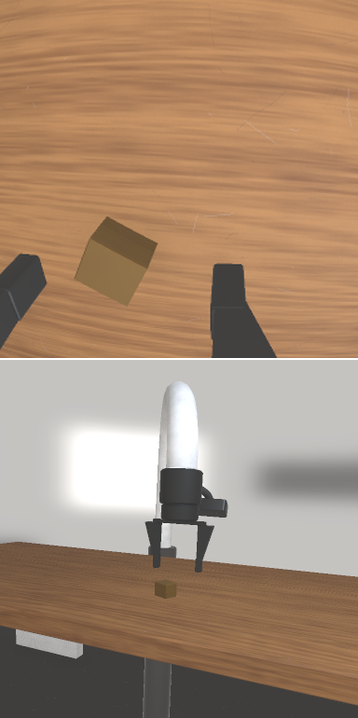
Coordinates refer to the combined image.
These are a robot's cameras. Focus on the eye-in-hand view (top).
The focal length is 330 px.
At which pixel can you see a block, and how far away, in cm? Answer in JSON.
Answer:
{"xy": [115, 261], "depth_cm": 13.6}

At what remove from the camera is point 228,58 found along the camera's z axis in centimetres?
12.8

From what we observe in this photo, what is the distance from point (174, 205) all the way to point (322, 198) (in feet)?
0.220

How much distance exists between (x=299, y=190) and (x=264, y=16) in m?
0.076

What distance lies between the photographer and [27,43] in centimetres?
13.7

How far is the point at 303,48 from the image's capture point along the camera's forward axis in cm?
12.1

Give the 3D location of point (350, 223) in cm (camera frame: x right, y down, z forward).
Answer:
(8.0, 2.0, 14.0)

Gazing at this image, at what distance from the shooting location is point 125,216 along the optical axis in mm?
156

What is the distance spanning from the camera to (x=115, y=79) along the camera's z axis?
137mm

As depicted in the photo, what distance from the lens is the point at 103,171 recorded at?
151 millimetres

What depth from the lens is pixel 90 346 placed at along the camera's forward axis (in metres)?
0.189

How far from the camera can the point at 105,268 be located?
0.138 meters

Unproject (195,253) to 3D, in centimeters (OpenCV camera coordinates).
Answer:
(0.8, 3.6, 15.7)
